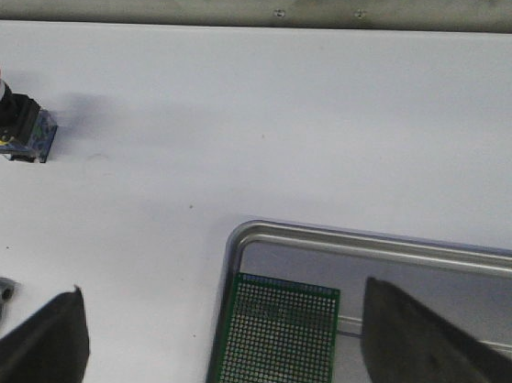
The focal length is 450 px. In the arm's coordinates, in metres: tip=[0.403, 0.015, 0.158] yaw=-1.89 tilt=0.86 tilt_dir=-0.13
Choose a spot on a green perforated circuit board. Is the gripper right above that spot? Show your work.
Green perforated circuit board: at (278, 349)
Where the gripper would land: (280, 376)
Gap right in the picture ≈ 0.000 m
Gap up in the picture ≈ 0.014 m
Picture right, in the arm's axes = (cos(yaw), sin(yaw)) = (cos(-1.89), sin(-1.89)) = (-0.314, -0.949)
Picture up, in the arm's axes = (-sin(yaw), cos(yaw)) = (0.949, -0.314)
Move = gap right · picture right + gap up · picture up = 0.000 · (-0.314, -0.949) + 0.014 · (0.949, -0.314) = (0.013, -0.004) m
New position = tip + move = (0.403, 0.015) + (0.013, -0.004) = (0.416, 0.011) m
Distance to move = √(0.013² + (-0.004)²) = 0.014 m
Lined up (within 0.02 m)? 0.014 < 0.02, so yes
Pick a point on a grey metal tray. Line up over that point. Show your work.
Grey metal tray: at (365, 247)
Where the gripper would land: (280, 376)
Gap right in the picture ≈ 0.054 m
Gap up in the picture ≈ 0.066 m
Picture right, in the arm's axes = (cos(yaw), sin(yaw)) = (cos(-1.89), sin(-1.89)) = (-0.314, -0.949)
Picture up, in the arm's axes = (-sin(yaw), cos(yaw)) = (0.949, -0.314)
Move = gap right · picture right + gap up · picture up = 0.054 · (-0.314, -0.949) + 0.066 · (0.949, -0.314) = (0.046, -0.072) m
New position = tip + move = (0.403, 0.015) + (0.046, -0.072) = (0.449, -0.057) m
Distance to move = √(0.046² + (-0.072)²) = 0.085 m
Lined up already (within 0.02 m)? 0.085 ≥ 0.02, so no
